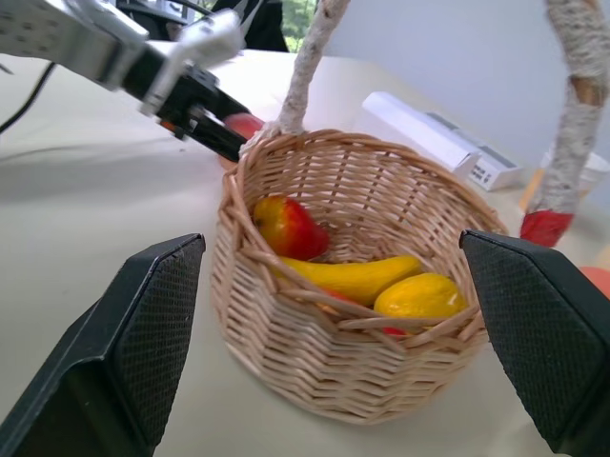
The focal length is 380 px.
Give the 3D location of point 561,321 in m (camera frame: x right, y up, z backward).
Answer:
(0.045, -0.016, -0.064)

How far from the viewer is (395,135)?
480 mm

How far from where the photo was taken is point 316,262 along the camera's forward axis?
321 mm

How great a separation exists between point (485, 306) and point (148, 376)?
0.252ft

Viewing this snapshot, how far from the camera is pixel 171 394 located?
75 mm

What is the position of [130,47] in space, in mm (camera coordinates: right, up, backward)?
(-131, 140, -287)

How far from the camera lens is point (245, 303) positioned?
0.201 m

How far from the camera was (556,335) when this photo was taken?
0.065 m

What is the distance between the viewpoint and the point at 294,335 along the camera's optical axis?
7.29 inches

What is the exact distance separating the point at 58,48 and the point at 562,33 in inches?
12.30

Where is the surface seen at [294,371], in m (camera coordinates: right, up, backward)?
(-0.003, -0.077, -0.200)

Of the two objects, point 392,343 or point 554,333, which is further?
point 392,343

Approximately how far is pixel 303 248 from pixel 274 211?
0.036m

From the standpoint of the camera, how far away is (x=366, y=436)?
213mm

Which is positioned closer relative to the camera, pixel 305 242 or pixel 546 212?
pixel 546 212

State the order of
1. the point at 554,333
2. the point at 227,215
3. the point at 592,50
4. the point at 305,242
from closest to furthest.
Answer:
the point at 554,333 < the point at 592,50 < the point at 227,215 < the point at 305,242

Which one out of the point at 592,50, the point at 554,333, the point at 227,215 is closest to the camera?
the point at 554,333

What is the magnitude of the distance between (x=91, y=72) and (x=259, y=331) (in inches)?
9.60

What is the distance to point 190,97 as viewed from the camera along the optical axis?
0.314 m

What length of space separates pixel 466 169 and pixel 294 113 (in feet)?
0.942

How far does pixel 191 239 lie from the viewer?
0.094m

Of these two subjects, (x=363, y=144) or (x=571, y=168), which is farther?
(x=363, y=144)

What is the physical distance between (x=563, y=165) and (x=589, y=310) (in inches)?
4.87
